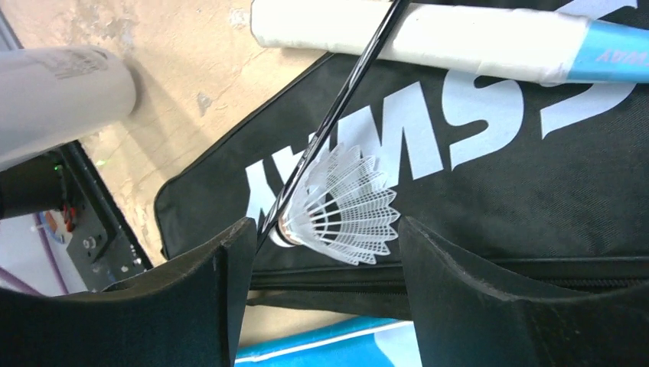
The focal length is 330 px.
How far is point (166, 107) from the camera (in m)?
0.282
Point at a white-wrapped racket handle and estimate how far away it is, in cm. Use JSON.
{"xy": [528, 45], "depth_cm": 12.4}
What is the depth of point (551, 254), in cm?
14.7
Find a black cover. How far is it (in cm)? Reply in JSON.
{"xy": [537, 202], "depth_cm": 15.0}
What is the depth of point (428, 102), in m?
0.172
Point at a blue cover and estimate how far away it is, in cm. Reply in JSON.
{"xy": [373, 342], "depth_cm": 20.5}
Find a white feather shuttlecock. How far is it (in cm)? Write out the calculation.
Location: (339, 215)
Edge pixels: (328, 255), (357, 146)
Apparent size = √((357 − 328)² + (255 − 146)²) = 113 px
Real size ≈ 6.9 cm
Distance from the camera = focal length × real size ÷ apparent size = 330 × 6.9 ÷ 113 = 20.2 cm
